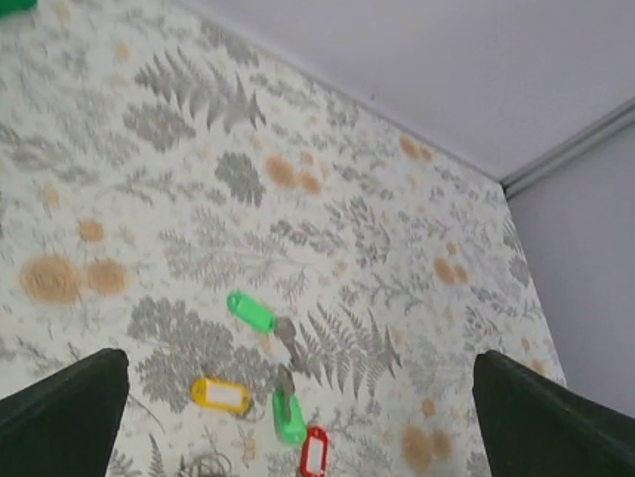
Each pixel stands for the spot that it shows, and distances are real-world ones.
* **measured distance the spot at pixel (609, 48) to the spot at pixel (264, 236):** 58.2 centimeters.
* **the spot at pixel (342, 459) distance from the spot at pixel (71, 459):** 39.9 centimeters.
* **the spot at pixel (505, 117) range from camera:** 91.1 centimeters.
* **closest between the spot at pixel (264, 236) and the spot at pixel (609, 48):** The spot at pixel (264, 236).
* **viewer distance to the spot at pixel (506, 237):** 92.0 centimeters.
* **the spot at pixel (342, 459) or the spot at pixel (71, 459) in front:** The spot at pixel (71, 459).
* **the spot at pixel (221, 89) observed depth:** 61.9 centimeters.
